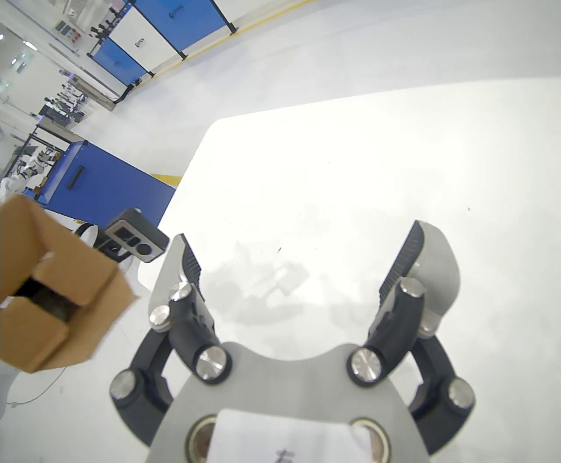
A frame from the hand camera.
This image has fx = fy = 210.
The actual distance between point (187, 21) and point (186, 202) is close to 4.2 m.
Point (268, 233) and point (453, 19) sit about 2.0 m from each other.
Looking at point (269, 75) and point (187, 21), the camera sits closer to point (269, 75).
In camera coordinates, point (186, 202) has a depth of 0.6 m.
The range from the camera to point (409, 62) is 1.3 m.
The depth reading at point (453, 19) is 1.3 m.
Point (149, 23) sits 3.2 m from the camera.
